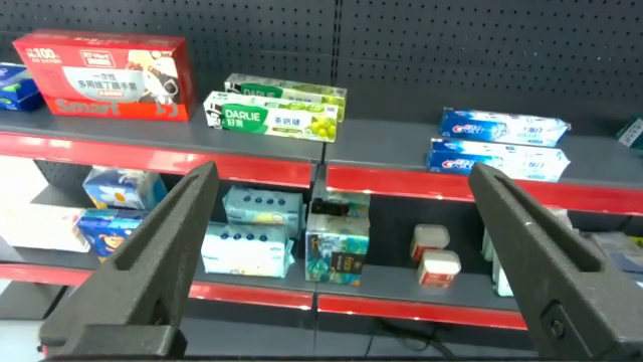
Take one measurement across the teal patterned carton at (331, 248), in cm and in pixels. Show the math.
Physical span ≈ 13.1 cm
Endpoints: (305, 246), (366, 252)
Span in the image = √((366 − 305)² + (252 − 246)²) = 61 px
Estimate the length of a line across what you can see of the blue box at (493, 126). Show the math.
Physical span ≈ 20.6 cm
Endpoints: (442, 122), (564, 133)
Span in the image = √((564 − 442)² + (133 − 122)²) = 122 px
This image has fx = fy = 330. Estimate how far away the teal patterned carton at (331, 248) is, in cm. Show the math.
Depth = focal length × physical span ÷ span in the image = 330 × 13.1 ÷ 61 = 70.9 cm
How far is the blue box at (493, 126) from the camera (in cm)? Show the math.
Depth = focal length × physical span ÷ span in the image = 330 × 20.6 ÷ 122 = 55.7 cm
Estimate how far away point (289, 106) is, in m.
0.533
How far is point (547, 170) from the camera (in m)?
0.491
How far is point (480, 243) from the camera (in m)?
0.912
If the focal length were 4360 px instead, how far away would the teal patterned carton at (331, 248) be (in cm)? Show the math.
Depth = focal length × physical span ÷ span in the image = 4360 × 13.1 ÷ 61 = 936.3 cm
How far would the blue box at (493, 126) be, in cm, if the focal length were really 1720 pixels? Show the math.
Depth = focal length × physical span ÷ span in the image = 1720 × 20.6 ÷ 122 = 290.4 cm
